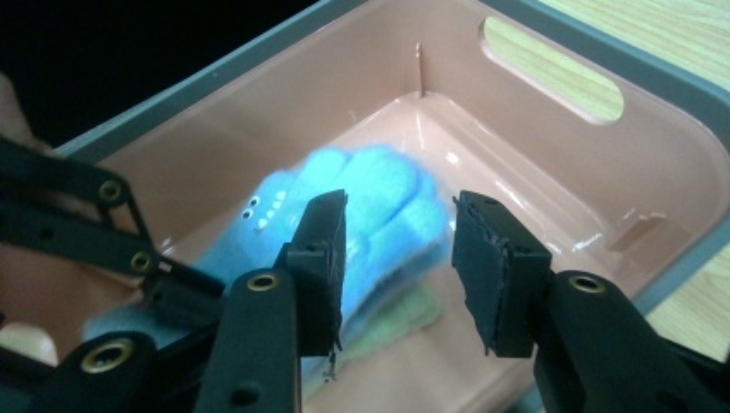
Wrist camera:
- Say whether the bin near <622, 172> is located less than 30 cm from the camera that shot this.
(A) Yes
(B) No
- A
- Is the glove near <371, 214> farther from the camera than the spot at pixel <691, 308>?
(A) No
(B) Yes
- A
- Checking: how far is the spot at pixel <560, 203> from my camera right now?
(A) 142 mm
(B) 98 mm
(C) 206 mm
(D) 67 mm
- C
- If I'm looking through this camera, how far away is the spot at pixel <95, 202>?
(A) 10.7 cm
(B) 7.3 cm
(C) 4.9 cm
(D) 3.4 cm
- A
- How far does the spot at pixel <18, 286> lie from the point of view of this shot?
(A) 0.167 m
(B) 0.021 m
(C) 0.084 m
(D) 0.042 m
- A
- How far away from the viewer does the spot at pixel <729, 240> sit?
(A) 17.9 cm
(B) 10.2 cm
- B
